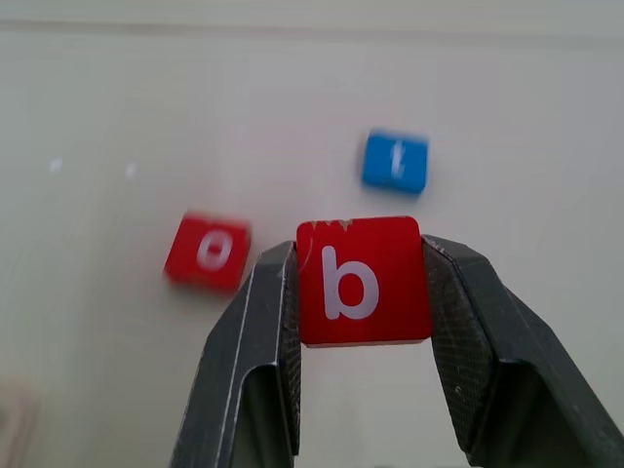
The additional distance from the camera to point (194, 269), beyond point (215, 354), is 96 mm.
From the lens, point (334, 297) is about 94 mm away.
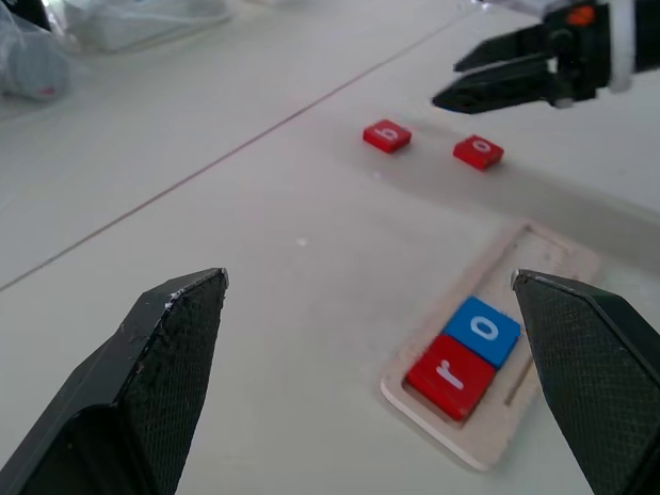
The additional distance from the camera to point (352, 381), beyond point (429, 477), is 28 mm.
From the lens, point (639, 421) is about 61 mm away.
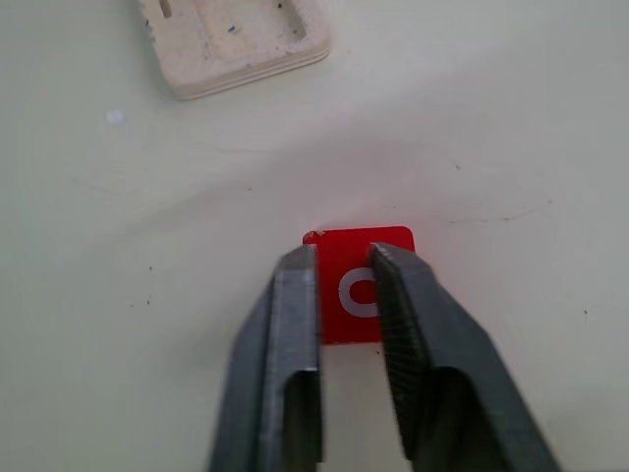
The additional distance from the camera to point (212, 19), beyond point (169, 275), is 31 mm.
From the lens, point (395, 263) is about 82 mm away.
